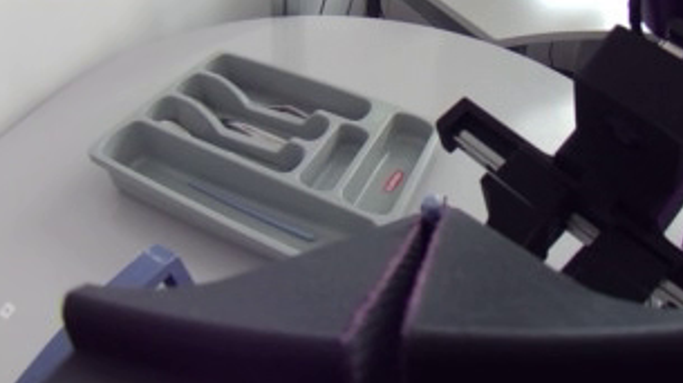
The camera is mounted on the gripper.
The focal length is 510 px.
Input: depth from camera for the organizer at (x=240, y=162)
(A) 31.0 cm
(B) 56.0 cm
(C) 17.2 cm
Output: (B)
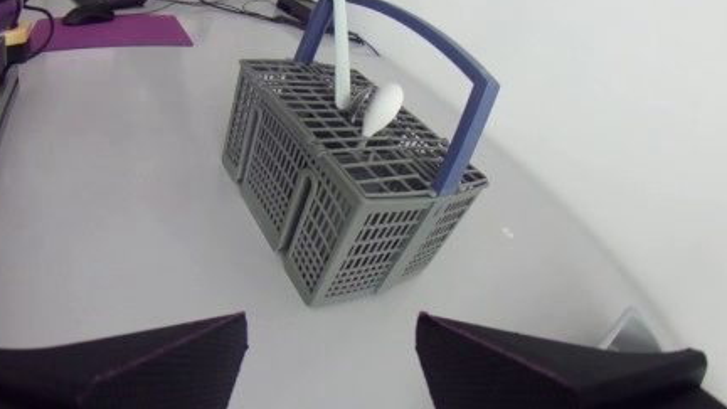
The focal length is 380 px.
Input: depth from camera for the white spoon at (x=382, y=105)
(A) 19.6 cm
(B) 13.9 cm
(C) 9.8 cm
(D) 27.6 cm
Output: (D)
